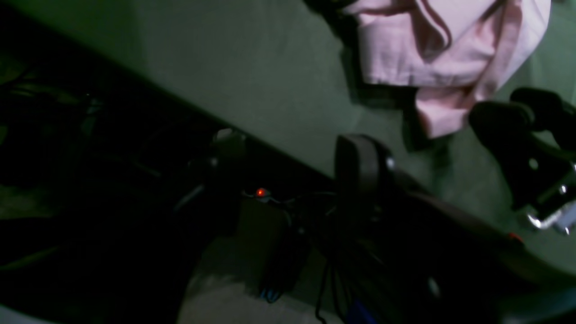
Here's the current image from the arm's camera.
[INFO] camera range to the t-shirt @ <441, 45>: 0.178 m.
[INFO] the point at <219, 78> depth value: 0.202 m.
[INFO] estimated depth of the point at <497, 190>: 0.256 m.
